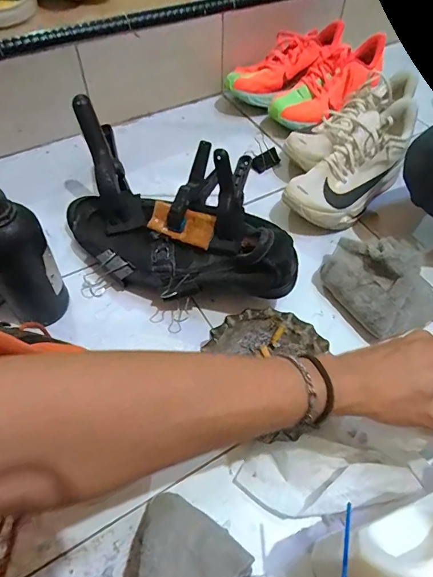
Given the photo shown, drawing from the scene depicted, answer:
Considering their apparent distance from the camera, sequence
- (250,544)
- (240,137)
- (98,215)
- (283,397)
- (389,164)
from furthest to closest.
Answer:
(240,137) → (389,164) → (98,215) → (250,544) → (283,397)

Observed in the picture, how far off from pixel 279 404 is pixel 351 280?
0.286 m

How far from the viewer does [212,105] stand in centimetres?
77.8

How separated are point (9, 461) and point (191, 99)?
74.1 centimetres

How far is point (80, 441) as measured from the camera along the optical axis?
0.195 m

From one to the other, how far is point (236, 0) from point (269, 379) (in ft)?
2.331

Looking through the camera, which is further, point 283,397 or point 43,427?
point 283,397

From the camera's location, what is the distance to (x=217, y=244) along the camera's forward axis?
0.487 m

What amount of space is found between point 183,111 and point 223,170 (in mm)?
383

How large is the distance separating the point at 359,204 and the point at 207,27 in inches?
16.39

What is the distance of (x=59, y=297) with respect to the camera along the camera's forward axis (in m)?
0.473

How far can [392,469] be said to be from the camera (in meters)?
0.378

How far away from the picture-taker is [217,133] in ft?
2.360

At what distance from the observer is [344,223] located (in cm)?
58.3

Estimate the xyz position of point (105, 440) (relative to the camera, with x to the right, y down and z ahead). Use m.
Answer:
(-0.057, 0.078, 0.202)

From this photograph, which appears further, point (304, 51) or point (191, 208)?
point (304, 51)

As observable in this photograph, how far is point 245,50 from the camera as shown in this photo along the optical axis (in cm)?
75.8

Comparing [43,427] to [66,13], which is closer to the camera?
[43,427]

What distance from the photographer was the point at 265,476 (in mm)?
398

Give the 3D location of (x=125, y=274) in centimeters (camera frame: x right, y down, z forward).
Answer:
(-11.6, -1.8, 50.2)

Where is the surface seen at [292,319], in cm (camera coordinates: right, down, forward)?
(9.0, 3.7, 46.2)

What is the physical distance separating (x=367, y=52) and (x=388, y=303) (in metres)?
0.543

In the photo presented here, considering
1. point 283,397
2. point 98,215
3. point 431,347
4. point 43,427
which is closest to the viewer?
point 43,427
